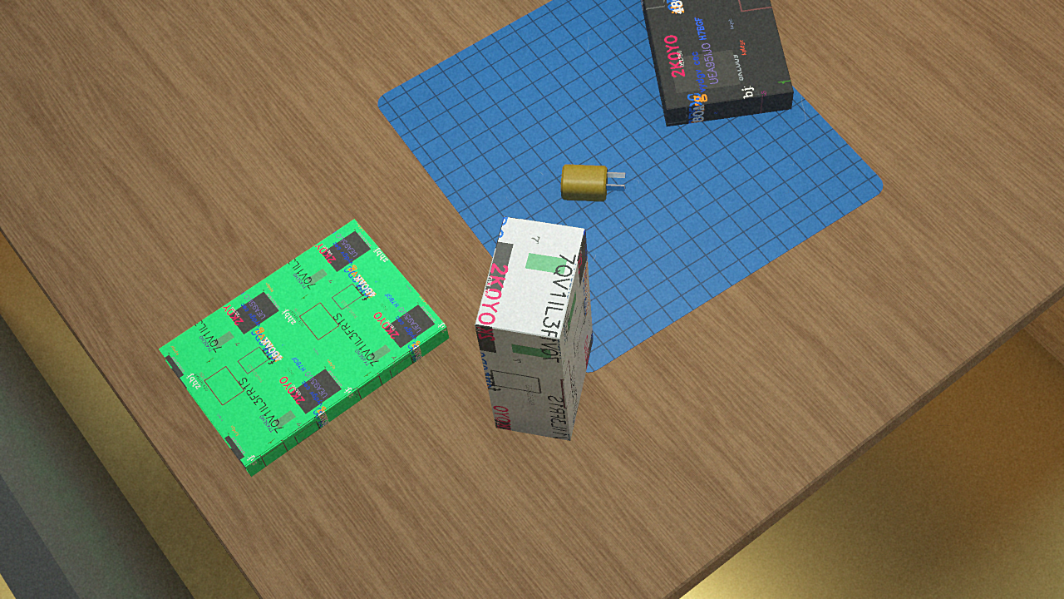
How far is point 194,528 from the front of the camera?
77.08 inches

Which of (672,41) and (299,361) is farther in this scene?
(672,41)

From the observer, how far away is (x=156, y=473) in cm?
199.8

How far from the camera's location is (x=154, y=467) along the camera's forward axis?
2.003 meters

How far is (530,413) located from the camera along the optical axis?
123.7 centimetres

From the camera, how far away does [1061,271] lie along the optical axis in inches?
51.81

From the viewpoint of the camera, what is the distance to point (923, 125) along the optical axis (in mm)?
1398

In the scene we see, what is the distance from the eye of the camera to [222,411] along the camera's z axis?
1.279 meters

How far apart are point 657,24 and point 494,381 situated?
1.384 feet

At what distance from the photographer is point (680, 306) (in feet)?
4.340

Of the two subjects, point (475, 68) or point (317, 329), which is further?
point (475, 68)

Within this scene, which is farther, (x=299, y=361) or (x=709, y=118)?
(x=709, y=118)

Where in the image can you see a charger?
[588, 182]

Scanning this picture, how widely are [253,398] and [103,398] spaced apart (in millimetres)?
845

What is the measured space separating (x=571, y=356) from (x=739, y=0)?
0.440 m

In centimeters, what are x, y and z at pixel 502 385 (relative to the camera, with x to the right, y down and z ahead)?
(-2.3, 6.7, 120.3)

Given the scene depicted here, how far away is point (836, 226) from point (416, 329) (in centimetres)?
37.5

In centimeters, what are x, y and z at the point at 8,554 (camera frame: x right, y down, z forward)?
(-20.7, 10.1, 61.6)
